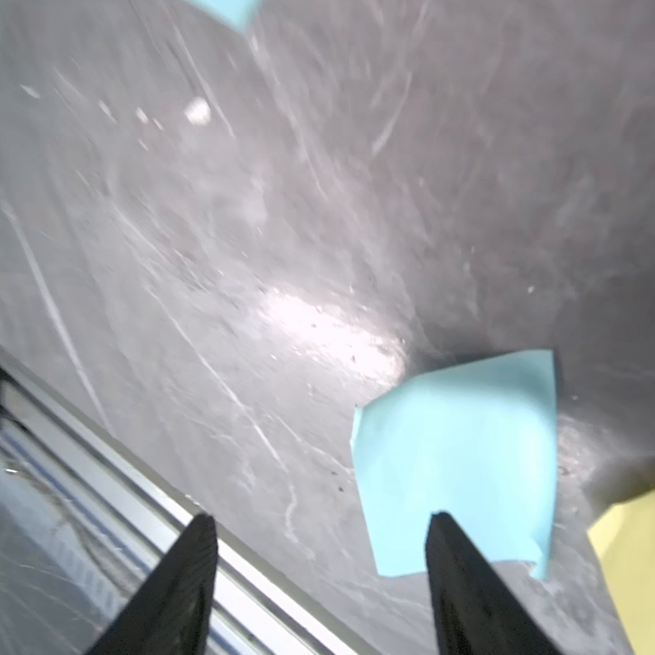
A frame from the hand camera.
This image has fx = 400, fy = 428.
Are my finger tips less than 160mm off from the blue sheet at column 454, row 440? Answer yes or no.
yes
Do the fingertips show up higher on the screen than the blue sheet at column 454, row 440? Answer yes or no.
no
